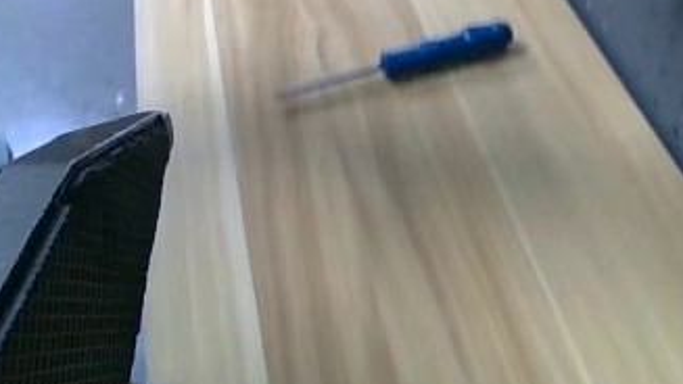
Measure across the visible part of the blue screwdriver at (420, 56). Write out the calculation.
Actual size ≈ 15.2 cm
Endpoints: (280, 93), (512, 33)
Apparent size = √((512 − 280)² + (93 − 33)²) = 240 px
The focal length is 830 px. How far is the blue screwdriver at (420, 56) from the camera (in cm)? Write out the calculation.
Depth = focal length × actual size / apparent size = 830 × 15.2 / 240 = 52.6 cm
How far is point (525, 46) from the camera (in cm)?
53.2
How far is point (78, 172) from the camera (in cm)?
7.8
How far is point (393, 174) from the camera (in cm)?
45.6
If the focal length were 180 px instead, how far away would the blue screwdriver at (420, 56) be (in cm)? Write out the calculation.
Depth = focal length × actual size / apparent size = 180 × 15.2 / 240 = 11.4 cm
